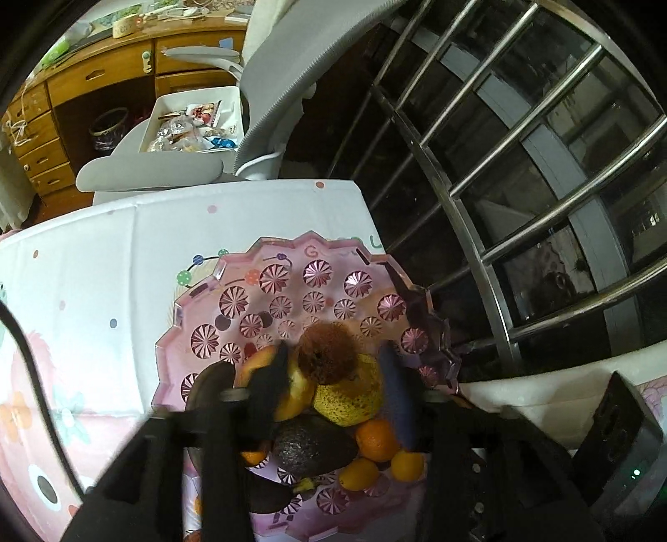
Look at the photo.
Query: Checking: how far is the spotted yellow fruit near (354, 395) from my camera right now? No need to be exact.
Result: 0.20 metres
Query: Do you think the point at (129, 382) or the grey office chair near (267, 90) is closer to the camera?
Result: the point at (129, 382)
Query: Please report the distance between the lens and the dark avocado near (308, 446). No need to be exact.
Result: 0.17 metres
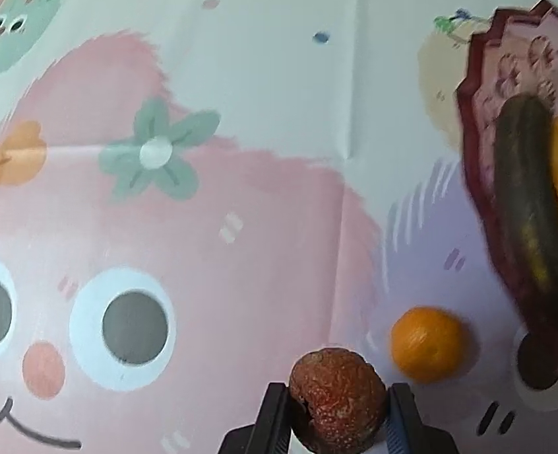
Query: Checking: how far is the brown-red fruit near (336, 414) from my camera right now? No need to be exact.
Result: 0.10 metres
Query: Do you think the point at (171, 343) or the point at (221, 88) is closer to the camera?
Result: the point at (171, 343)
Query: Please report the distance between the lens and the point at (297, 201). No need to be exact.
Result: 0.23 metres
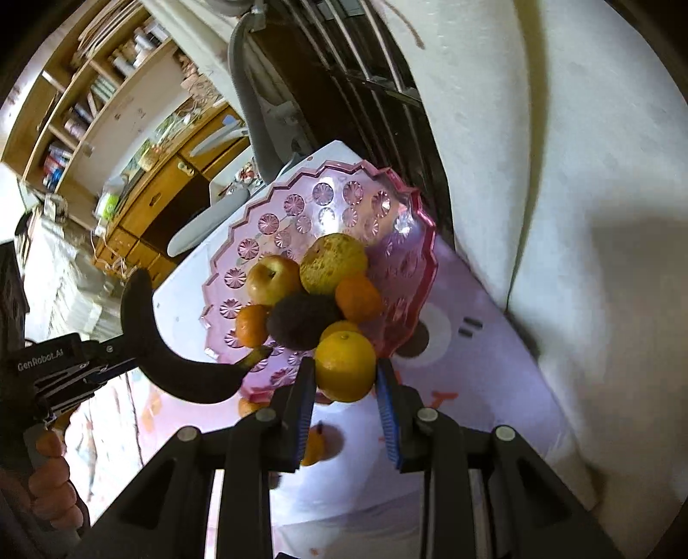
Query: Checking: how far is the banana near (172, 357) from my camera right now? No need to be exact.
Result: 0.16 metres
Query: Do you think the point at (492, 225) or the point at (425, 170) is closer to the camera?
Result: the point at (492, 225)
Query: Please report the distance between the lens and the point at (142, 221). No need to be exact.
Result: 0.96 metres
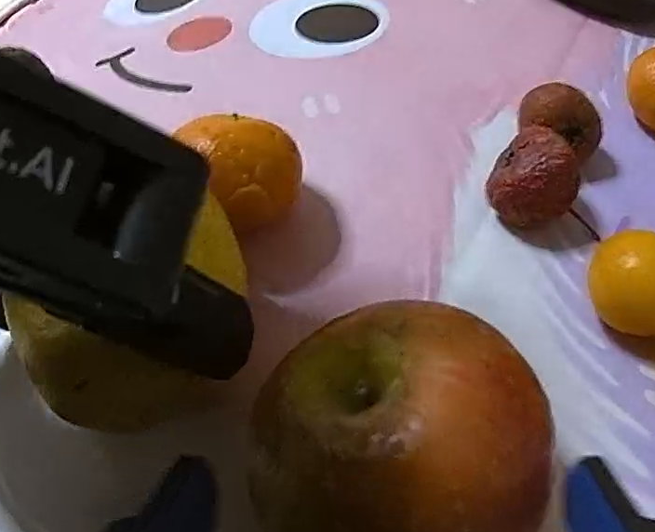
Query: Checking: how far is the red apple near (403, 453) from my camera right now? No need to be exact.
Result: 0.09 metres
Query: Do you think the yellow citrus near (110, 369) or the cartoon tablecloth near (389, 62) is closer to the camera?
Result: the yellow citrus
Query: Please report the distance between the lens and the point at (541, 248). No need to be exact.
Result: 0.18 metres
